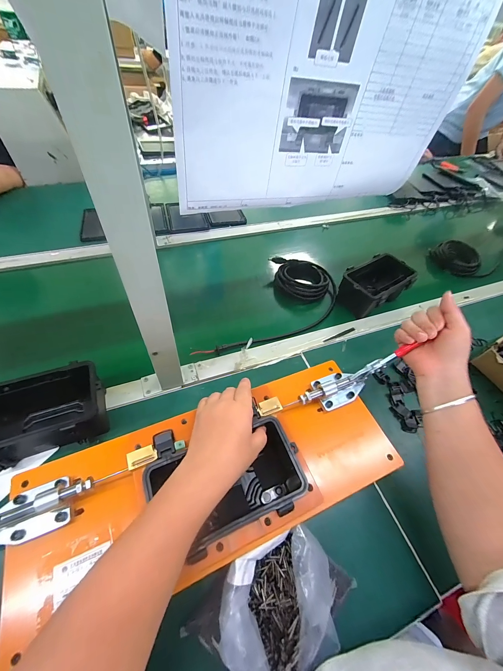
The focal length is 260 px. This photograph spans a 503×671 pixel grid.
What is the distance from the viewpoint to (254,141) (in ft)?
0.849

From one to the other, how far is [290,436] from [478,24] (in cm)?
46.4

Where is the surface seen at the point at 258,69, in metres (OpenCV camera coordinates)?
(0.006, -0.217, 0.216)

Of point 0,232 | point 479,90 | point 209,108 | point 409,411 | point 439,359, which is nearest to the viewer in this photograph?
point 209,108

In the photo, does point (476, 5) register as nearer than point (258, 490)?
Yes

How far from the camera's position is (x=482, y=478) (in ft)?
1.042

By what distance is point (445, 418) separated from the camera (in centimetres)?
35.5

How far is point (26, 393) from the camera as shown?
46.4 centimetres

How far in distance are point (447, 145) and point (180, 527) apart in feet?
6.839

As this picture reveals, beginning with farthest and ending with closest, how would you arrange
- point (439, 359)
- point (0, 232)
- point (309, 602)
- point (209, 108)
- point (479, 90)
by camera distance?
point (479, 90)
point (0, 232)
point (439, 359)
point (309, 602)
point (209, 108)

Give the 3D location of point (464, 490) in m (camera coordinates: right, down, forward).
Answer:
(0.258, 0.188, 0.321)

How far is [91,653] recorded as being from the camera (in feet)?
0.588

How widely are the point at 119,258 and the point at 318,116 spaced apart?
238 millimetres

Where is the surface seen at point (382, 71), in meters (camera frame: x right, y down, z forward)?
(0.120, -0.244, 0.244)

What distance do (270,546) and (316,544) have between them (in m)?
0.060

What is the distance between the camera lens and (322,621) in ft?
0.954

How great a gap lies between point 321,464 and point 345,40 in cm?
44.2

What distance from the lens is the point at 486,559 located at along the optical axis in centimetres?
29.1

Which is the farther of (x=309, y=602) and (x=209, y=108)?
(x=309, y=602)

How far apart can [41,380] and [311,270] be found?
0.612m

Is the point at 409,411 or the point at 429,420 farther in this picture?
the point at 409,411

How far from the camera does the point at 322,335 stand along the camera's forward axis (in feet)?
1.913

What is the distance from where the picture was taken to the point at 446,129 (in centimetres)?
143.6
